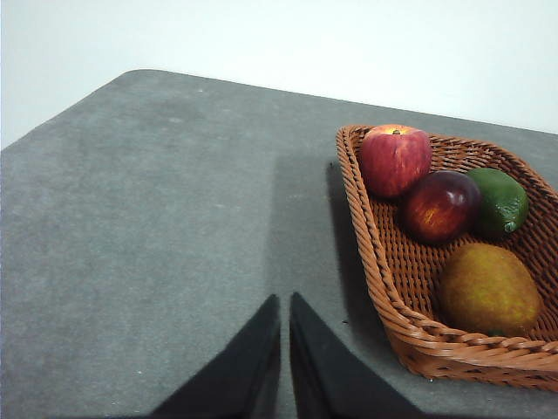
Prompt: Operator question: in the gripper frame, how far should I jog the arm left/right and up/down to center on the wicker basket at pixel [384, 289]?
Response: It's 5.3 cm to the right and 4.5 cm down.

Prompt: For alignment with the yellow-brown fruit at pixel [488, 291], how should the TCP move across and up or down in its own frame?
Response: To line the gripper up with the yellow-brown fruit at pixel [488, 291] in its own frame, it should move 13.0 cm to the right and 6.8 cm down.

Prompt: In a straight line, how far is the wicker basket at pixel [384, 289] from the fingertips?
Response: Distance is 10.8 cm.

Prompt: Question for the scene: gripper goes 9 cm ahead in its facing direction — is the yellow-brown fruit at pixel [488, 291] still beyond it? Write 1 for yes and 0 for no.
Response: 1

